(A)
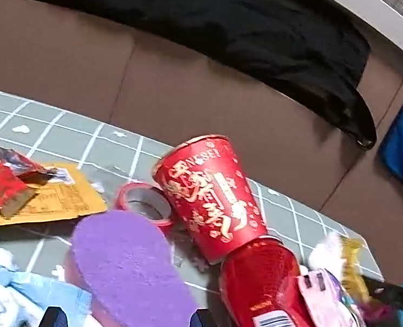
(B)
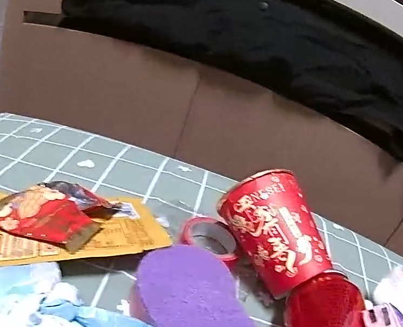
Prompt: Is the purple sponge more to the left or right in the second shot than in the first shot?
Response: right

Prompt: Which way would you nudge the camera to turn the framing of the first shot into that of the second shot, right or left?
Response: left

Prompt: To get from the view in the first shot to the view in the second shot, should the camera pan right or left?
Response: left

